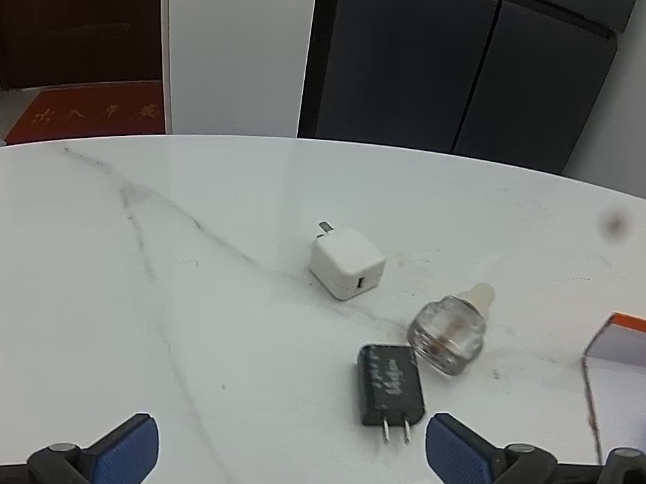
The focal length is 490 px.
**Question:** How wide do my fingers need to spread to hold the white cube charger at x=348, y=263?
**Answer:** roughly 4.5 cm

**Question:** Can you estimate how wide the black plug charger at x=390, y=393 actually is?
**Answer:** roughly 3.6 cm

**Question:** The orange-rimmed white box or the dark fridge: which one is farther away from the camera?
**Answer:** the dark fridge

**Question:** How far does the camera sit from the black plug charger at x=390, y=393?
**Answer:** roughly 26.3 cm

